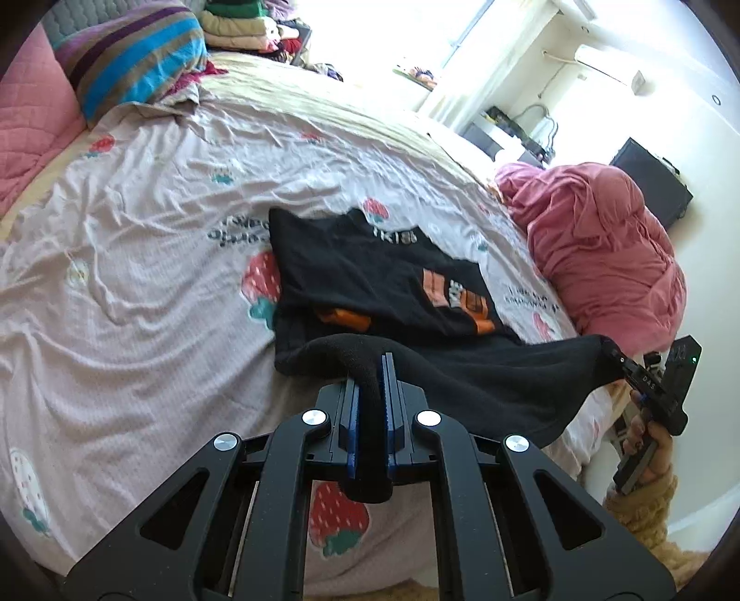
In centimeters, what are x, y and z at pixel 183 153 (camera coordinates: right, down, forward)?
(-31.4, -23.8, 36.2)

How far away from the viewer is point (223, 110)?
19.75 inches

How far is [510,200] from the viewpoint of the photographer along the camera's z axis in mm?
1080

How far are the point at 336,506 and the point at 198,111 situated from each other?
73.9 centimetres

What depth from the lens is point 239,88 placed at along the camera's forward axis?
0.671 metres

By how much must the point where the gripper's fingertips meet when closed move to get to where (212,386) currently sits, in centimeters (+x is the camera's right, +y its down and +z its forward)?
(-12.7, 3.9, 6.6)

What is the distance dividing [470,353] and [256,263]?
306 mm

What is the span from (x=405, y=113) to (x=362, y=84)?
1244 mm

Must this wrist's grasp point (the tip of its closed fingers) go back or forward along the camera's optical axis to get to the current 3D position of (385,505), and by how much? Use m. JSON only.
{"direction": "forward", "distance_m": 0.071}

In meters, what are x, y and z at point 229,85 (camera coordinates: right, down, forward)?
(-0.460, -0.685, 0.661)

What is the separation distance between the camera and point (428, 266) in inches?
18.42

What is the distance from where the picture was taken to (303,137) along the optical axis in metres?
0.570

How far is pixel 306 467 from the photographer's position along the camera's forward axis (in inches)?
2.40

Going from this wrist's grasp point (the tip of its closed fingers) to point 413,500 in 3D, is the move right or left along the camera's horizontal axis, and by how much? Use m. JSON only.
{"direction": "right", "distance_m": 0.041}

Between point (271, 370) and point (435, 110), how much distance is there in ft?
10.168

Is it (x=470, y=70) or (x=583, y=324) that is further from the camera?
(x=470, y=70)

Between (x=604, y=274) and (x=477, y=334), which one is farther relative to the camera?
(x=604, y=274)

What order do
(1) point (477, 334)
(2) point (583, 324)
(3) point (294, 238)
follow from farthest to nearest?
(2) point (583, 324), (1) point (477, 334), (3) point (294, 238)

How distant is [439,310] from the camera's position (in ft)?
1.304

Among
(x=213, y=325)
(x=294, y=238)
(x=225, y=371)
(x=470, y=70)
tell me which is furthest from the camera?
(x=470, y=70)

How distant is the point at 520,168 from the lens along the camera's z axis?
1148mm

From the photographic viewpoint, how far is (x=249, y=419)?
20.6cm

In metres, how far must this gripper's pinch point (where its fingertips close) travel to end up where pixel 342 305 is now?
0.171

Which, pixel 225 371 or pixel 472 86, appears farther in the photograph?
pixel 472 86

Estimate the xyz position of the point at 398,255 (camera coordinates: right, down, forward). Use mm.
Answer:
(47, -63, 452)

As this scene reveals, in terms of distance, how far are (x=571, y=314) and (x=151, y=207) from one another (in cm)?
101.7

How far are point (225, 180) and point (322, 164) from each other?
0.225m
